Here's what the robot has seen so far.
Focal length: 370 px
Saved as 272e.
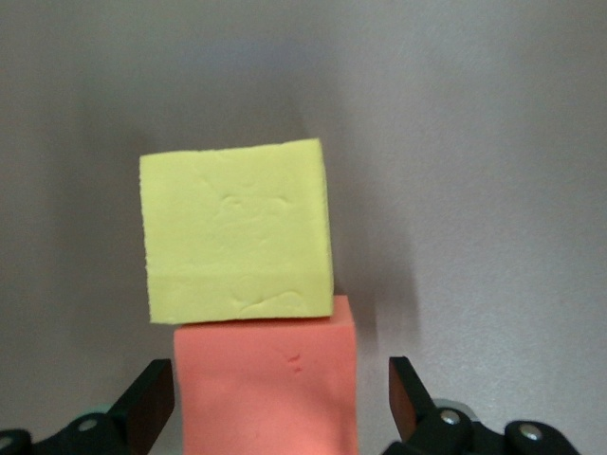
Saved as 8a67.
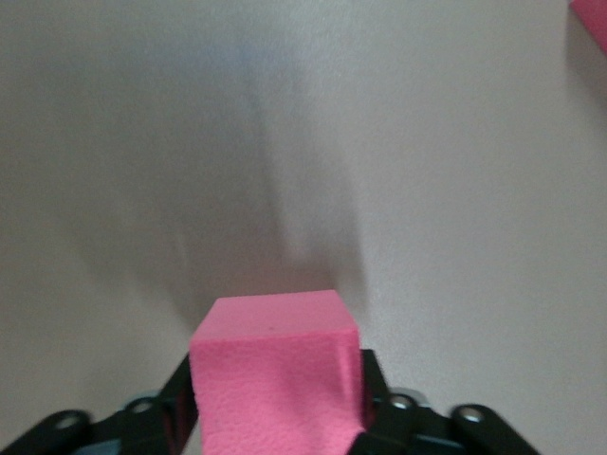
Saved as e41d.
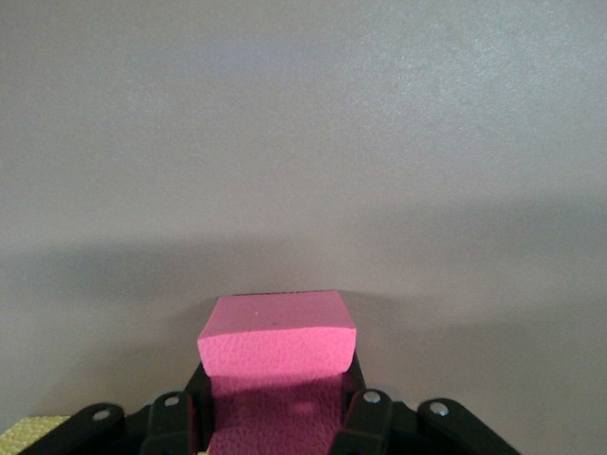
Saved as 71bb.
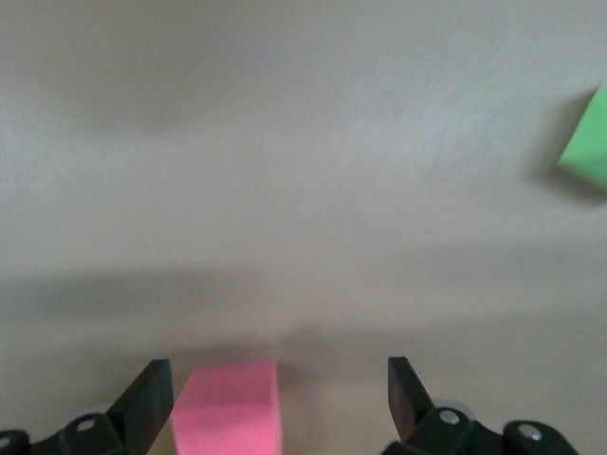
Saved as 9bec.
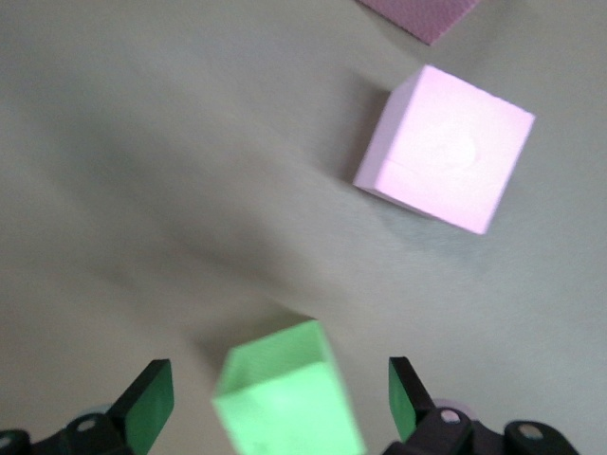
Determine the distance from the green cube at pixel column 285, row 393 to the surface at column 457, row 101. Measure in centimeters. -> Looks like 16.5 cm.
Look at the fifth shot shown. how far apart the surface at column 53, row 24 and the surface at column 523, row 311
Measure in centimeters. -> Roughly 34.7 cm.
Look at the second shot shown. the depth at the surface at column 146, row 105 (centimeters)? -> Estimated at 17.5 cm.
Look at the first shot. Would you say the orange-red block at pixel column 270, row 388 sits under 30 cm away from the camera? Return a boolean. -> True
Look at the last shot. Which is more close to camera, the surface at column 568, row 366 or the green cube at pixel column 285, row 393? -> The green cube at pixel column 285, row 393 is closer to the camera.
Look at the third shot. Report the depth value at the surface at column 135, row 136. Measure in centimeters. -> 18.1 cm or so.
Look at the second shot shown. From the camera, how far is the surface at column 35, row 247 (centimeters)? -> Its depth is about 17.5 cm.
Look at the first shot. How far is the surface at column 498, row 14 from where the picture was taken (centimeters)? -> It's 17.0 cm away.
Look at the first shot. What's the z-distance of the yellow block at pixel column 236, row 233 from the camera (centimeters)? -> Maybe 12.4 cm.
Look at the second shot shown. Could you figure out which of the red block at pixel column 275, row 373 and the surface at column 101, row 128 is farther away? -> The surface at column 101, row 128, by depth.
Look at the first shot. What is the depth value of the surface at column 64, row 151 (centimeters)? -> 20.0 cm from the camera.
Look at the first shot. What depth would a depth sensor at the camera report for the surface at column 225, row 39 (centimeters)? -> Roughly 18.7 cm.
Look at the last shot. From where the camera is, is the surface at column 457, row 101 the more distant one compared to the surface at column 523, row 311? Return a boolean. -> False
